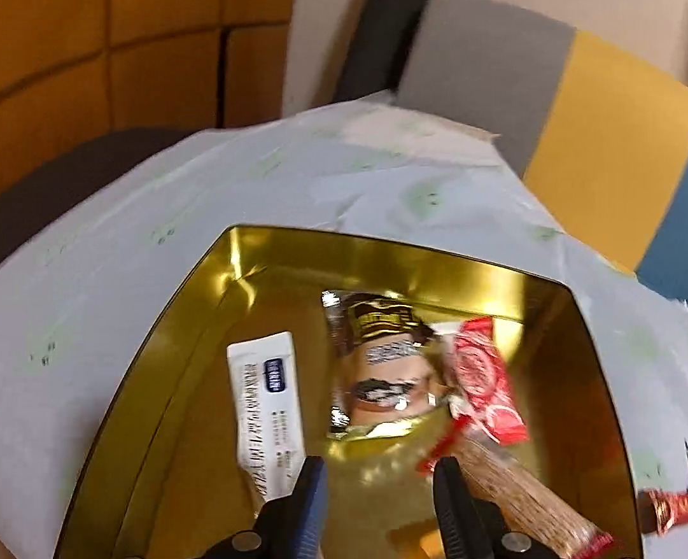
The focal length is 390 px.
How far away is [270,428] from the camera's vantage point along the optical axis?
20.6cm

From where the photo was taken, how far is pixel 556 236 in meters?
0.429

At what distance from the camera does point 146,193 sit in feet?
1.398

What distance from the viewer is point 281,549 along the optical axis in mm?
68

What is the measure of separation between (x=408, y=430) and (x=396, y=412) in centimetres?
1.8

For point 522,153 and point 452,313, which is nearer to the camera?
point 452,313

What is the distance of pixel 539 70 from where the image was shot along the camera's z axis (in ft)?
2.547

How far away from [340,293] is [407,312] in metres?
0.058

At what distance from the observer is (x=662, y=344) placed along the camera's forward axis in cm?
32.2

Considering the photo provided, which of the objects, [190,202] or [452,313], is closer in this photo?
[452,313]

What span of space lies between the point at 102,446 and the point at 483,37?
1062 millimetres

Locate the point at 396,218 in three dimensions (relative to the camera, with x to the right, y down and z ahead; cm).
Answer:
(5.4, -6.6, 40.9)

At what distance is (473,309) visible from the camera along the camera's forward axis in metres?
0.304

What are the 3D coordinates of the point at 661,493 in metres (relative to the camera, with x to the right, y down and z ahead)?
(0.225, 0.138, 0.176)

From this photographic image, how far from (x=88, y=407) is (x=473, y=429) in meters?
0.249

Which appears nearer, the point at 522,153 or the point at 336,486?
the point at 336,486

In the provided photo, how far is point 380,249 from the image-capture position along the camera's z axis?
293 millimetres

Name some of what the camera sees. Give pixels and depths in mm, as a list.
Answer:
- gold tin [147,377]: 198 mm
- striped cushion [611,160]: 770 mm
- white packet [261,402]: 218 mm
- small red packet [484,388]: 225 mm
- brown-gold packet [382,356]: 221 mm
- long brown bar [529,503]: 151 mm
